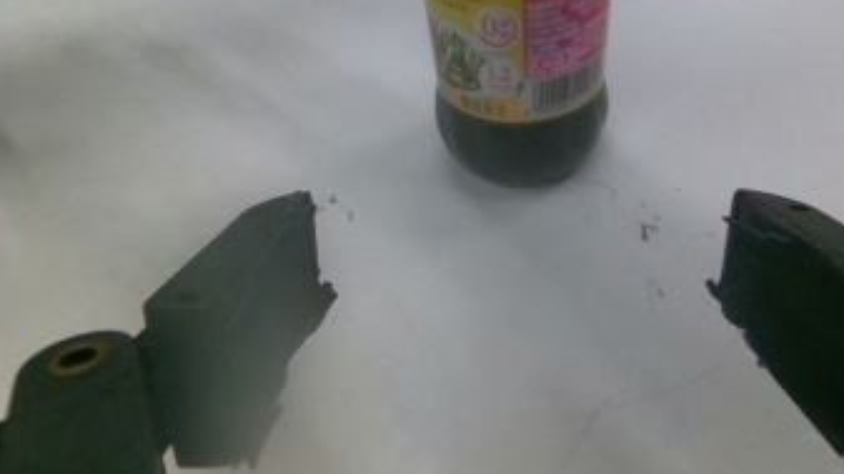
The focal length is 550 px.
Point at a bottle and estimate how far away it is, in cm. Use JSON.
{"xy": [517, 38], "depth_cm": 15.8}
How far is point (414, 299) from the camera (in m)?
0.179
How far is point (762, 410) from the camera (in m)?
0.145
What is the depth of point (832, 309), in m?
0.072
